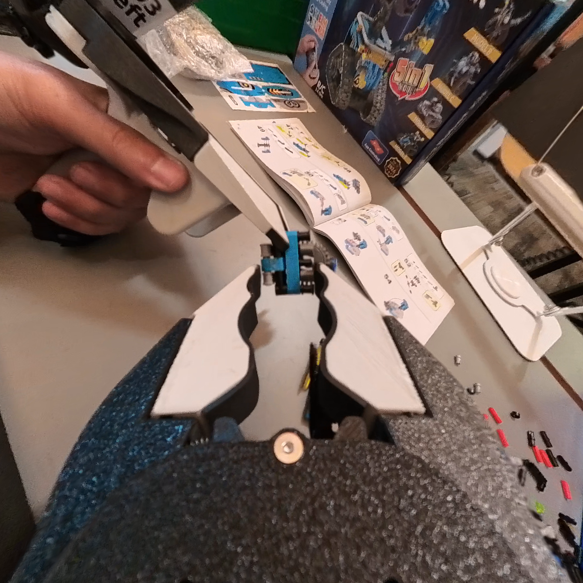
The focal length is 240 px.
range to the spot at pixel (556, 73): 27.4 cm.
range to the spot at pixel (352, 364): 7.4 cm.
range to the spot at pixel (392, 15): 32.1 cm.
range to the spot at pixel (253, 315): 10.6 cm.
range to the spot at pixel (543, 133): 28.1 cm.
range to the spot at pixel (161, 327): 18.1 cm.
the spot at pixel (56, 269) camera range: 17.2 cm.
